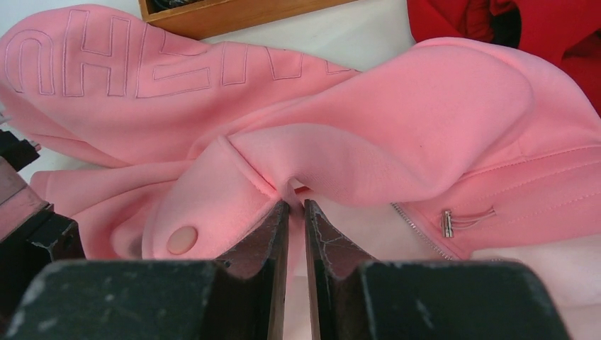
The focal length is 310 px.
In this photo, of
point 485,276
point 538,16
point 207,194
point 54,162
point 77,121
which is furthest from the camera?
point 54,162

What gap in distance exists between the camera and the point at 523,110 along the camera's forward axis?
21.0cm

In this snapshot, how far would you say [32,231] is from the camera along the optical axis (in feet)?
0.491

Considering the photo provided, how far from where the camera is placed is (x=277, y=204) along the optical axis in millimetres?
136

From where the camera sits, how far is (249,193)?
16.1cm

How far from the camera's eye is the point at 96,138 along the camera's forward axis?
0.270 metres

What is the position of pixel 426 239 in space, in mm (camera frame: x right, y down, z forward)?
(113, 61, 270)

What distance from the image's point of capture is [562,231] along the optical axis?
22.2 cm

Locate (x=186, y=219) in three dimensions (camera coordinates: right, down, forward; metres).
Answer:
(-0.063, 0.027, 0.172)

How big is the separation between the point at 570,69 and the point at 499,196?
0.125 m

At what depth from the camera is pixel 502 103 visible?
0.209 metres

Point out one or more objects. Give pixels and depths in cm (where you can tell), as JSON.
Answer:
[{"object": "zipper teeth", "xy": [418, 227], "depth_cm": 26.7}, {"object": "jacket", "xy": [396, 149]}]

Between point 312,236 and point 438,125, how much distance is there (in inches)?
6.21

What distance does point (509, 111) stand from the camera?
20.9 cm

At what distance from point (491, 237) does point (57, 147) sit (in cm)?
39.2

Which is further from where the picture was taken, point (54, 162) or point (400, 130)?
point (54, 162)

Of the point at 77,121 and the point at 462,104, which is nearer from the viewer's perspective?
the point at 462,104

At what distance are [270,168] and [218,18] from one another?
0.682 ft
